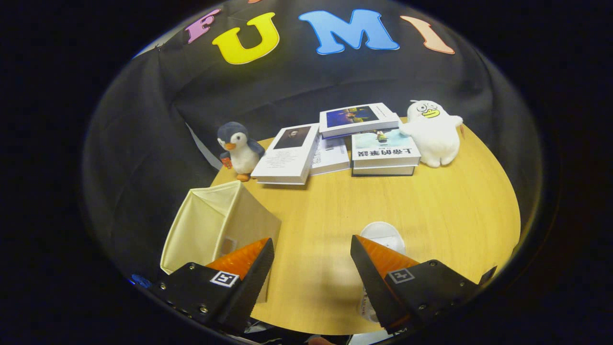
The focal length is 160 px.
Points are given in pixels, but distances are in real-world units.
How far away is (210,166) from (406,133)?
113.7 cm

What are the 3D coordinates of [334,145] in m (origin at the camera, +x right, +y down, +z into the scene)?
(0.075, -0.119, 0.485)

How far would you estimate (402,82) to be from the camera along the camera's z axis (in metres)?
0.48

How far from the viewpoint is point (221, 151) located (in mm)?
936

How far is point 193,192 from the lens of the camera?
31.8 cm

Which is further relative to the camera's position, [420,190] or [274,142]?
[274,142]

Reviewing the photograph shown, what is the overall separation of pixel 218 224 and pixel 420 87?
99.7cm

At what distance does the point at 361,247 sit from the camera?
0.393 feet

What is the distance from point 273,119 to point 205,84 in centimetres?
48.3

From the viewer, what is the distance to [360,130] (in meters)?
0.42

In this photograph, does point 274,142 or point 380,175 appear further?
point 274,142

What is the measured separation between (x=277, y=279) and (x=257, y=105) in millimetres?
809

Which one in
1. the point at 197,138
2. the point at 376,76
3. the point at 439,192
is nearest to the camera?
the point at 439,192

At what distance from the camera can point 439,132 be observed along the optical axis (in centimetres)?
27.5

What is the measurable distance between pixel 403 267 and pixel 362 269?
38 millimetres

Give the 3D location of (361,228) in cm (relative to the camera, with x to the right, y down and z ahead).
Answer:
(10.8, 12.1, 30.6)

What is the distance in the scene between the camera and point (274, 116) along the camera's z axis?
727 millimetres

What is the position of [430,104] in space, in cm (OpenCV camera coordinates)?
(33.2, -23.6, 29.3)

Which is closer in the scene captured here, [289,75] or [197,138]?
[289,75]

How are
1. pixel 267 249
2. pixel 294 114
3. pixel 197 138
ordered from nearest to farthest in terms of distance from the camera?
pixel 267 249 → pixel 294 114 → pixel 197 138

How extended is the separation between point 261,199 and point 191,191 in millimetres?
214

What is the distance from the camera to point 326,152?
0.47 meters

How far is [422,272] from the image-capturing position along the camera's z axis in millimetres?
59
